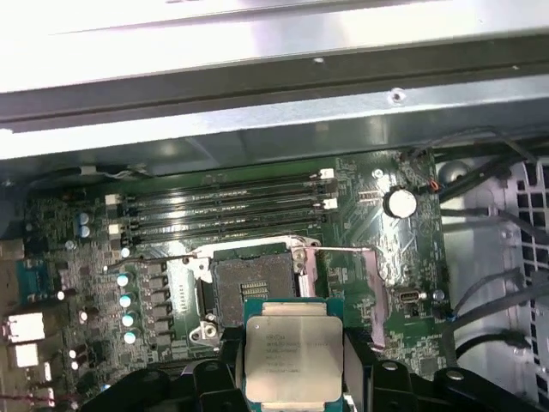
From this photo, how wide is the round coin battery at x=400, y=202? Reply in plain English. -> About 0.024 m across.
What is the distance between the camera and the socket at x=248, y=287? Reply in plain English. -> Roughly 0.246 m.
